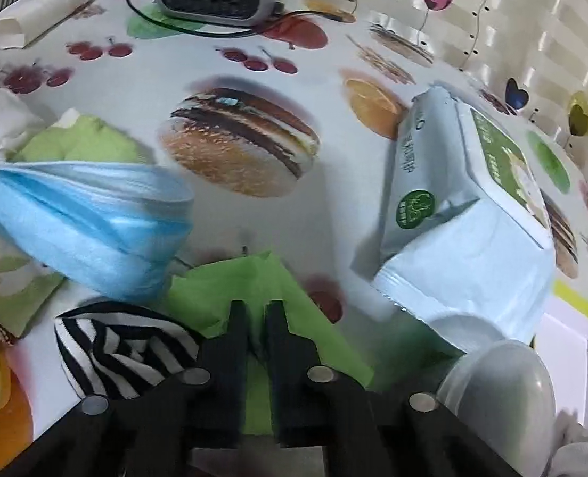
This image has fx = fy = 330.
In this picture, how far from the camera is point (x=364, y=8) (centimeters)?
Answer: 36.3 cm
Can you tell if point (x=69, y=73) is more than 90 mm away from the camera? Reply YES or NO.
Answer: YES
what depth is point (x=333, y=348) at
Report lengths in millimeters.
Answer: 133 mm
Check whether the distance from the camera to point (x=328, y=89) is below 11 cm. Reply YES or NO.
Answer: NO
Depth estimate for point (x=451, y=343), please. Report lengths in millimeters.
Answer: 131 mm
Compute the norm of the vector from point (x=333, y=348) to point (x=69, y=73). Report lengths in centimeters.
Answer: 25.8 cm
